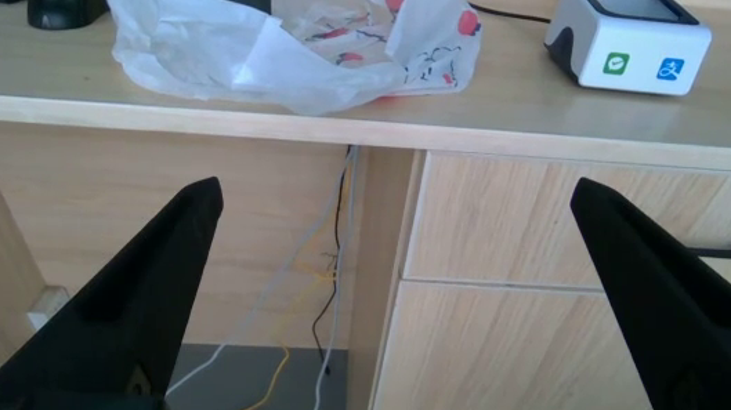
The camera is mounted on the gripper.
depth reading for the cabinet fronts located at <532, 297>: 42.1 centimetres
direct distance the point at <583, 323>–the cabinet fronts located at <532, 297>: 7.5 centimetres
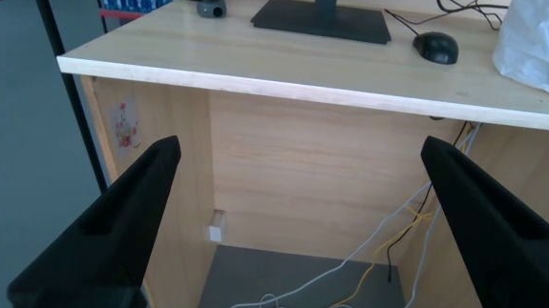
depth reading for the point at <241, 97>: 86.9 centimetres
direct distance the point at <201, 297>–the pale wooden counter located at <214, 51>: 98.1 centimetres
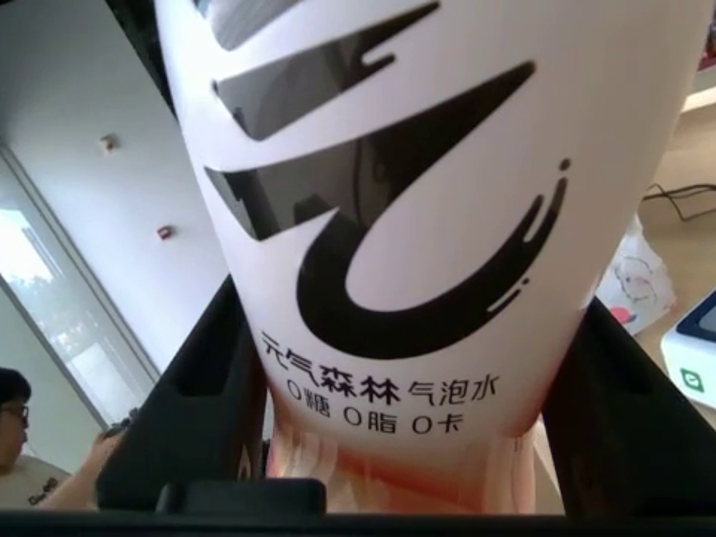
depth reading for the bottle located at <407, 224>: 5.7 centimetres
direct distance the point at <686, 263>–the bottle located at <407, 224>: 68.6 centimetres
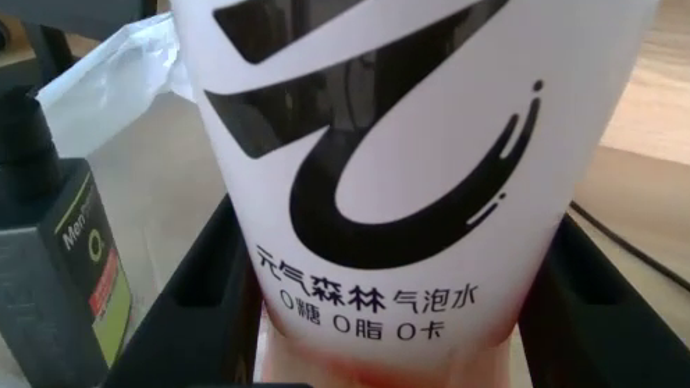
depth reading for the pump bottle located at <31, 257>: 17.9 centimetres
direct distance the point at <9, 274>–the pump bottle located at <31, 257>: 1.3 centimetres
